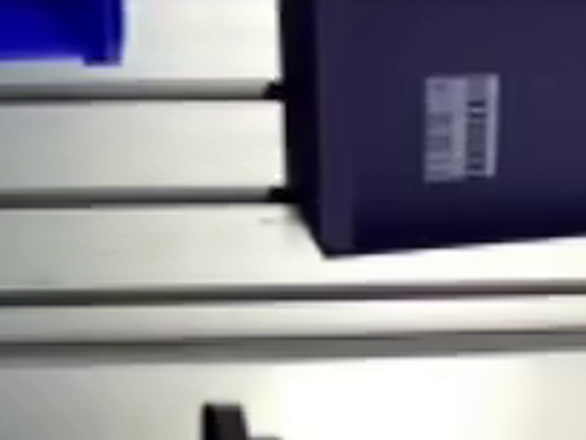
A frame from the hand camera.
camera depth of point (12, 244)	0.499 m
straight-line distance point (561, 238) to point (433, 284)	0.070 m
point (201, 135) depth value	0.499 m
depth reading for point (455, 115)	0.512 m
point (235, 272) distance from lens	0.525 m
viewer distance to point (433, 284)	0.551 m
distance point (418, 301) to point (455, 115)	0.099 m
